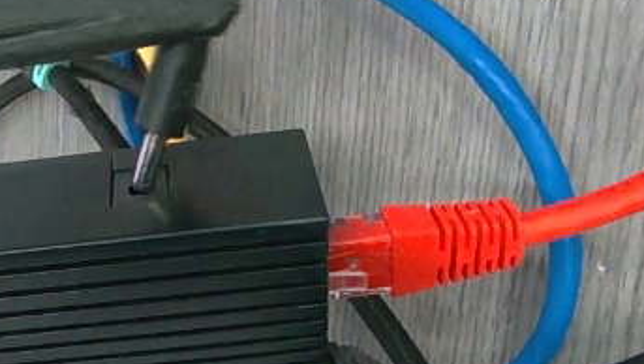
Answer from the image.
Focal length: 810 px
I want to know how far the spot at pixel (19, 227) is from the camera.
Answer: 0.116 m
I want to know how far the spot at pixel (412, 2) is from the camera.
Answer: 0.172 m
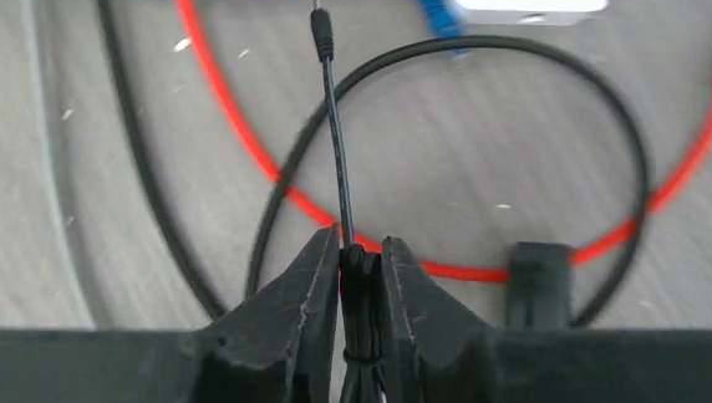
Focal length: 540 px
I want to know how far the spot at pixel (560, 375) is from the camera.
Answer: 0.033 m
I want to know how far the spot at pixel (332, 310) is from the camera.
Answer: 0.116 m
